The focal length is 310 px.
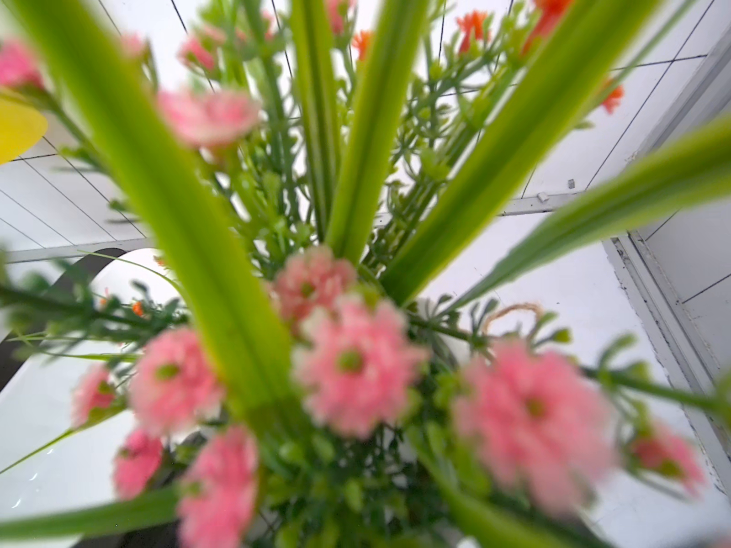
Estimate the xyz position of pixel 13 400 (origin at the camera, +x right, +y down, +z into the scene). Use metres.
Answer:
(-0.325, 0.109, 0.258)

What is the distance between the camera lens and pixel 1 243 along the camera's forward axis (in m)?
0.44

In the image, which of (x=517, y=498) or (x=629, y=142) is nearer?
(x=517, y=498)

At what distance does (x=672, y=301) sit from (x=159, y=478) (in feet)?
1.56

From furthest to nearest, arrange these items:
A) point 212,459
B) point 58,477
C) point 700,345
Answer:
point 700,345
point 58,477
point 212,459

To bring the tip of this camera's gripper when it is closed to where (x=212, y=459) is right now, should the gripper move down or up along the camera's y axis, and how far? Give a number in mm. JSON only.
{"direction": "up", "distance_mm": 21}

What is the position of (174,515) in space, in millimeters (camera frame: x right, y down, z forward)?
(-39, 46, 60)

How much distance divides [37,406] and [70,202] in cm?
25.6

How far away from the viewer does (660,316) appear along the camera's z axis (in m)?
0.34

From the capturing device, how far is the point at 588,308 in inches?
13.10

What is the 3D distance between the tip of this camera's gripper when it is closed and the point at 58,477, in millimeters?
377

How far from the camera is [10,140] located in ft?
0.83

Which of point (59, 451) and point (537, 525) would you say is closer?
point (537, 525)

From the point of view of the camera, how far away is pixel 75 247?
1.474ft

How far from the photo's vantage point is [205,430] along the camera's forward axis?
5.6 cm

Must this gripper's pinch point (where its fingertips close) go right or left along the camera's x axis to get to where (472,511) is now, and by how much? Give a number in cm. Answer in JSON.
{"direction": "right", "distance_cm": 2.6}

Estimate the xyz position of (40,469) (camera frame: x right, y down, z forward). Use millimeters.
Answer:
(-325, 183, 282)

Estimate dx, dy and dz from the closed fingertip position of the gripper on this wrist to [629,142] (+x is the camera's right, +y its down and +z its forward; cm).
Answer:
(29.2, -18.4, 26.1)

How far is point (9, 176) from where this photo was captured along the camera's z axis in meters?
0.35

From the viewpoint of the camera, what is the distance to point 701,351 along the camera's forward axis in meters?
0.33

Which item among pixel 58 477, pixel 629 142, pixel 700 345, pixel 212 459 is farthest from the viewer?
pixel 629 142

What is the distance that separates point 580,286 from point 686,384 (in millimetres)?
115

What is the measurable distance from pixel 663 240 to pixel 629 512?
0.914ft

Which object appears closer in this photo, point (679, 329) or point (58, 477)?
point (58, 477)

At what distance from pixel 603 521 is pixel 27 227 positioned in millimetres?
744

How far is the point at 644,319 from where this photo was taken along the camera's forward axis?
334 millimetres

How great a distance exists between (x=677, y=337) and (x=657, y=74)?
0.772 feet
